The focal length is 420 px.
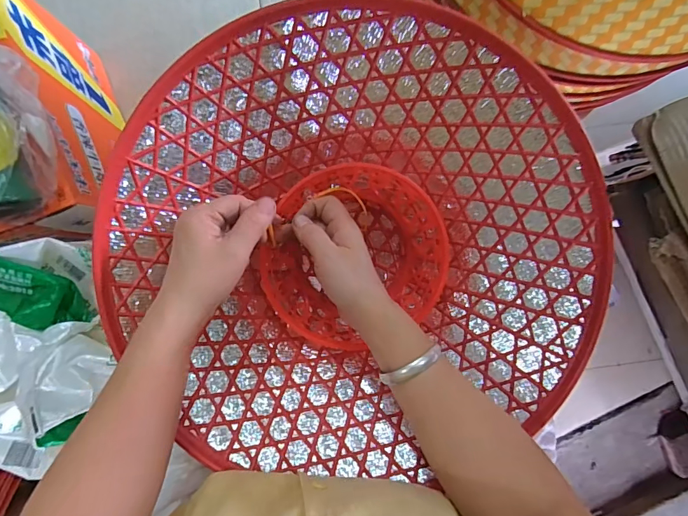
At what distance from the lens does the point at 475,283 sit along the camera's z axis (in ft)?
1.389

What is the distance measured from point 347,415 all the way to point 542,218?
26.0cm

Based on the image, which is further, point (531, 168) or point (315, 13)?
point (531, 168)

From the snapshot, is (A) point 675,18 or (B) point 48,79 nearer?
(A) point 675,18

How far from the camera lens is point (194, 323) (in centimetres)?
31.2

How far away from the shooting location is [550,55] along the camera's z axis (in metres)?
0.418

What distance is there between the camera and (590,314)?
360 mm

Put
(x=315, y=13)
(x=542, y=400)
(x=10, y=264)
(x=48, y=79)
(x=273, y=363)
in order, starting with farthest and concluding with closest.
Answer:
1. (x=48, y=79)
2. (x=10, y=264)
3. (x=273, y=363)
4. (x=542, y=400)
5. (x=315, y=13)

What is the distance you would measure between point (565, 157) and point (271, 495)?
353 millimetres

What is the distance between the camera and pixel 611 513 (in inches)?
42.46

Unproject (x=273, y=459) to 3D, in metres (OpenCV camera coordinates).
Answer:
(-0.063, 0.179, 0.371)

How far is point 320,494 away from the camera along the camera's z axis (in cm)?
29.2

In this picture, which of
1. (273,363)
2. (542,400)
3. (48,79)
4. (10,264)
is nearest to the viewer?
(542,400)

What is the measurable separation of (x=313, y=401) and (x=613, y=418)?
104.1 centimetres

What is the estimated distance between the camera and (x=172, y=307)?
30.1cm

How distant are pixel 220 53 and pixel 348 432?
0.350 m

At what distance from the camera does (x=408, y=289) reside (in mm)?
456

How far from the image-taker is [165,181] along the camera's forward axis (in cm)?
35.7

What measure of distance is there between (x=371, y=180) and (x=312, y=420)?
0.810ft

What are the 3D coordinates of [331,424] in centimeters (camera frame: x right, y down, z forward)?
(-1.2, 16.0, 39.8)

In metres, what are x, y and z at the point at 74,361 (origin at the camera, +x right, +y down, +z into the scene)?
(-0.316, 0.122, 0.488)

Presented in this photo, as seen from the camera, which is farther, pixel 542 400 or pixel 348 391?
pixel 348 391

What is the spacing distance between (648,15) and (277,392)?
18.23 inches
